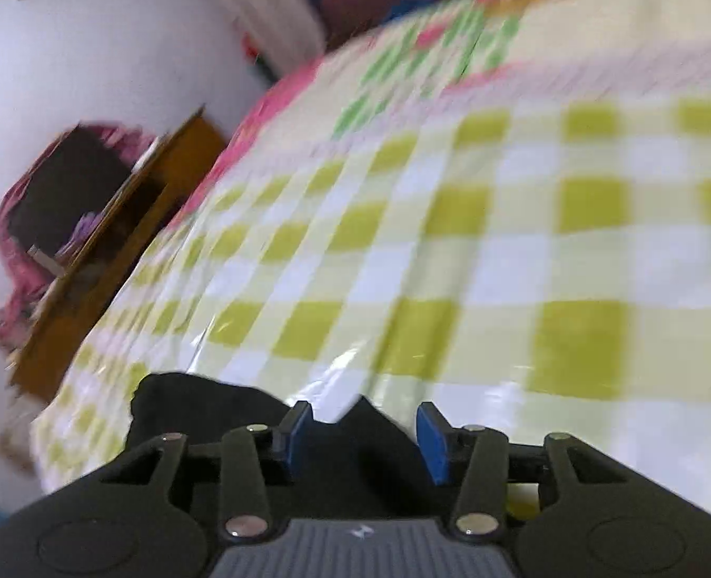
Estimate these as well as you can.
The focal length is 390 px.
Depth-wise, of the surface at x=352, y=258 and the surface at x=528, y=272, the nearer is the surface at x=528, y=272.
Depth-wise, of the surface at x=523, y=326 and the surface at x=376, y=174, the nearer is the surface at x=523, y=326.
Depth-wise, of the surface at x=250, y=440 and the surface at x=100, y=419, the nearer is the surface at x=250, y=440.
Along the camera's viewing axis, the surface at x=132, y=99 is 65.3 inches out.
The vector from the surface at x=528, y=272 to the surface at x=132, y=99 has a length of 85.6 inches.
From the surface at x=523, y=326 to the surface at x=250, y=440 it is 6.4 inches.
